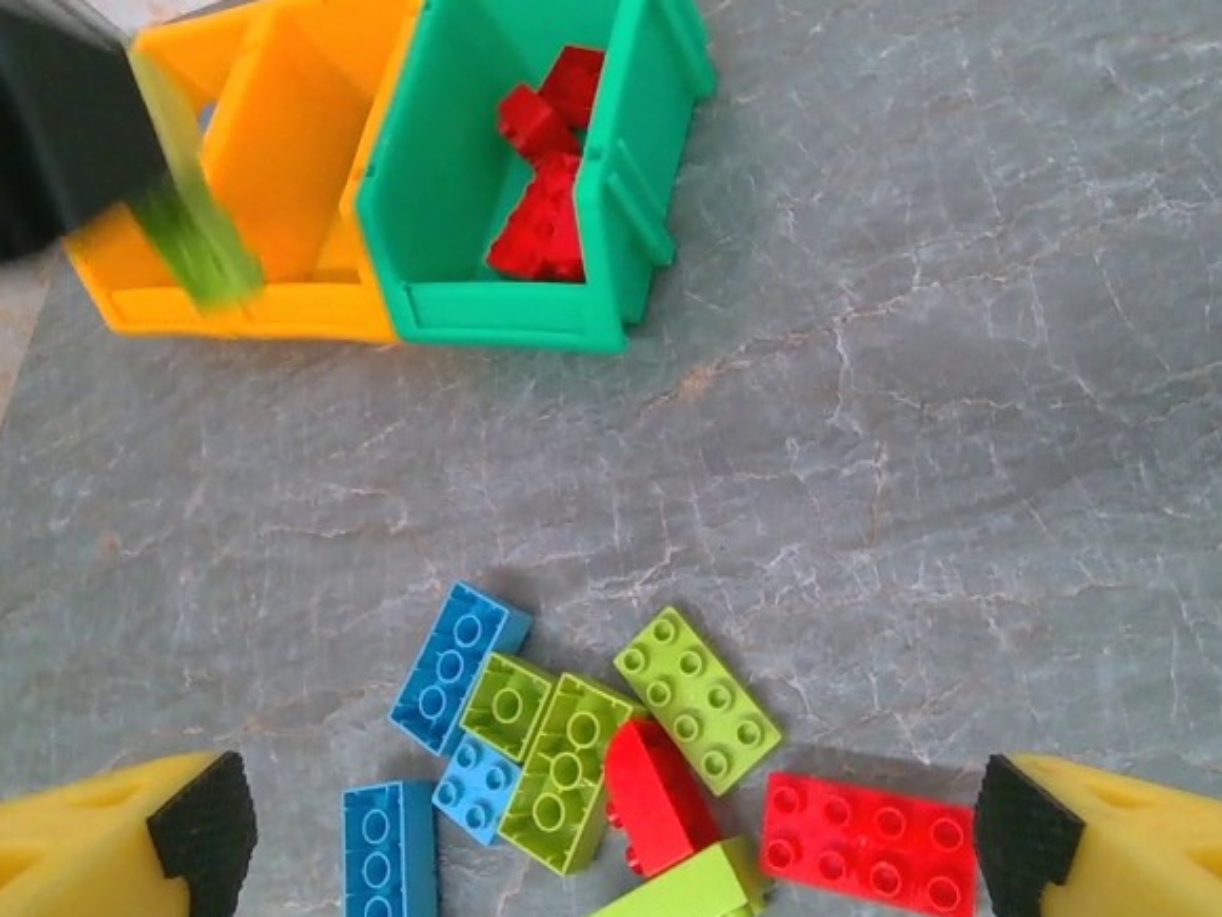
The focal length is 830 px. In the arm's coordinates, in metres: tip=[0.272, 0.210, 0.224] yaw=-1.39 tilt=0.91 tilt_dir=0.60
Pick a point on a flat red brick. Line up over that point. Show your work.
Flat red brick: at (869, 844)
Where the gripper would land: (910, 785)
Gap right in the picture ~ -0.012 m
Gap up in the picture ~ -0.017 m
Picture right, in the arm's axes = (cos(yaw), sin(yaw)) = (cos(-1.39), sin(-1.39)) = (0.180, -0.984)
Picture up, in the arm's axes = (-sin(yaw), cos(yaw)) = (0.984, 0.180)
Move = gap right * picture right + gap up * picture up = -0.012 * (0.180, -0.984) + (-0.017) * (0.984, 0.180) = (-0.019, 0.009) m
New position = tip + move = (0.272, 0.210) + (-0.019, 0.009) = (0.253, 0.219) m
Distance to move = sqrt((-0.019)**2 + 0.009**2) = 0.021 m
Lined up to begin with (within 0.02 m)? 0.021 >= 0.02, so no
